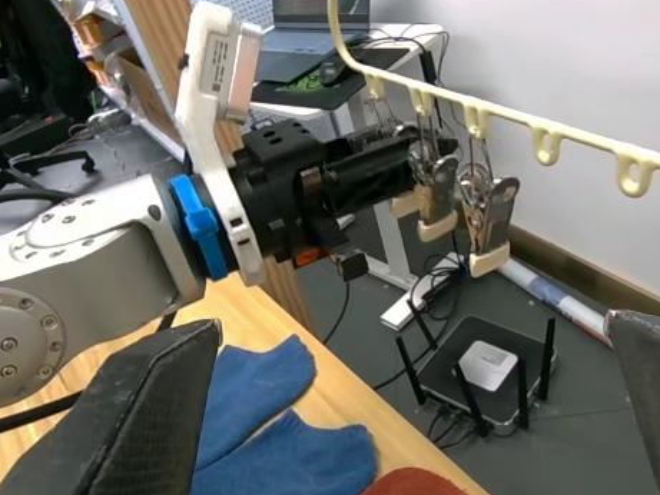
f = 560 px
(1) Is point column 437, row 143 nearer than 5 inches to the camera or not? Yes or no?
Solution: no
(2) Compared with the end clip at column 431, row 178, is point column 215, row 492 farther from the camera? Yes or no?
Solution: yes
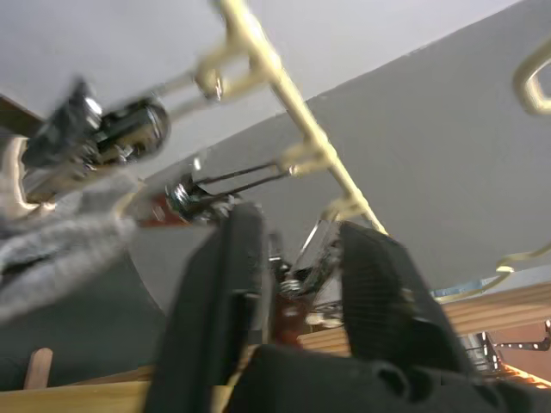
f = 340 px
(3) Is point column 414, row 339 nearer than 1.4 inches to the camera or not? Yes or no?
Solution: no
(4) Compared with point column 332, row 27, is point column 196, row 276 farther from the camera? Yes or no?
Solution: no
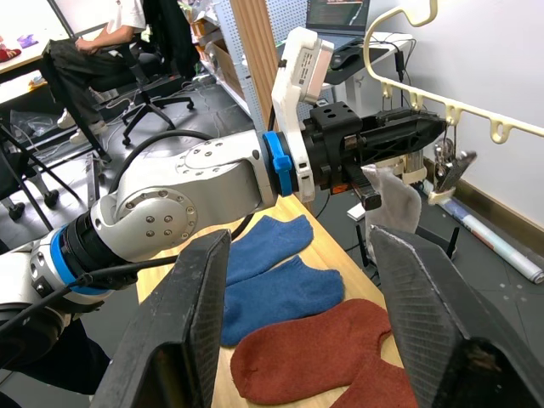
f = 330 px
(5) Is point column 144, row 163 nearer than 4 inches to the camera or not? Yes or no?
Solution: no
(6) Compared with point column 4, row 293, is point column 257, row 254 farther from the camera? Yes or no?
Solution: yes
